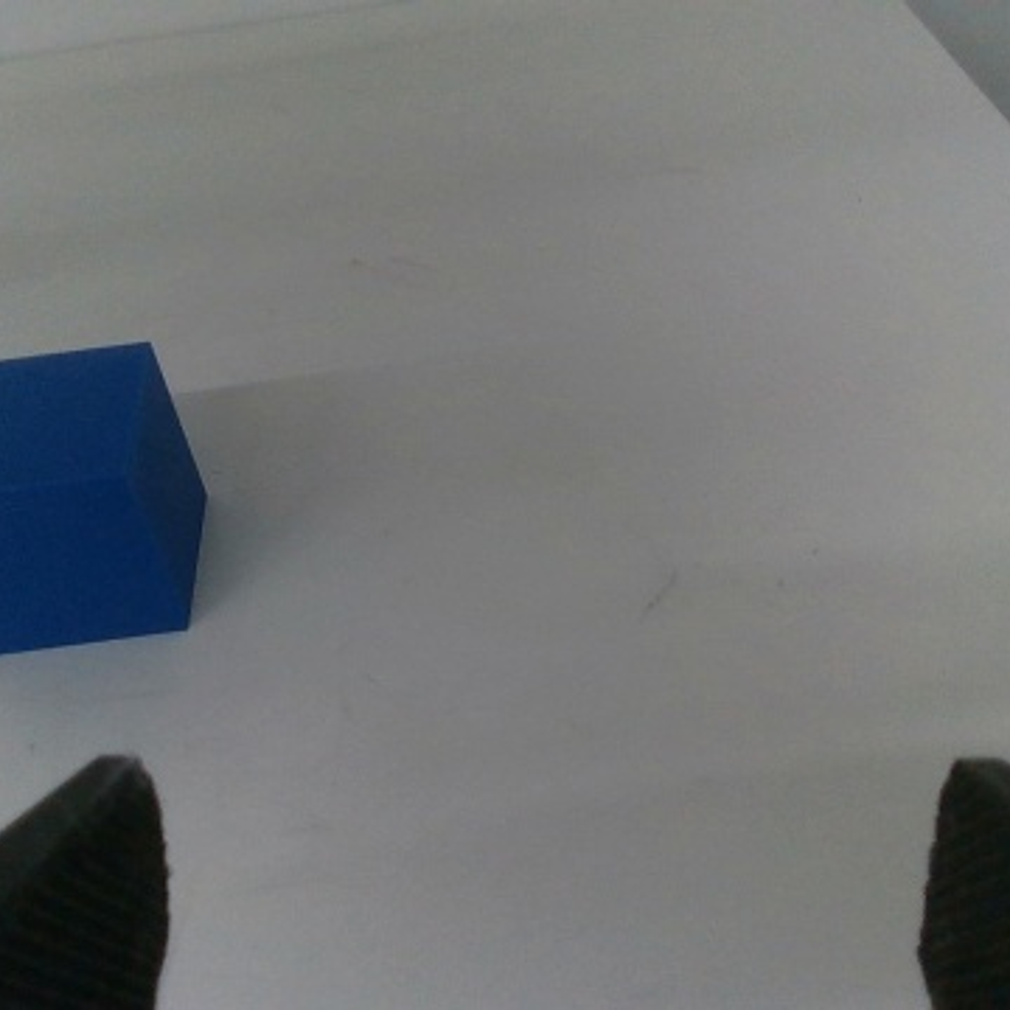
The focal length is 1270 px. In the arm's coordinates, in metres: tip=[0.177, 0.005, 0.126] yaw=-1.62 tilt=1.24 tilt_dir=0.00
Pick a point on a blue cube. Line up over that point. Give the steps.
Blue cube: at (49, 497)
Where the gripper would land: below the image
Error right in the image ~ -0.110 m
Error up in the image ~ 0.142 m
Image right, in the arm's axes = (cos(yaw), sin(yaw)) = (cos(-1.62), sin(-1.62)) = (-0.049, -0.999)
Image up, in the arm's axes = (-sin(yaw), cos(yaw)) = (0.999, -0.049)
Move = error right * image right + error up * image up = -0.110 * (-0.049, -0.999) + 0.142 * (0.999, -0.049) = (0.147, 0.103) m
Target = tip + move = (0.177, 0.005) + (0.147, 0.103) = (0.324, 0.108) m
Length of the move = sqrt(0.147**2 + 0.103**2) = 0.179 m
Lined up before the move (within 0.02 m)? 0.179 >= 0.02, so no
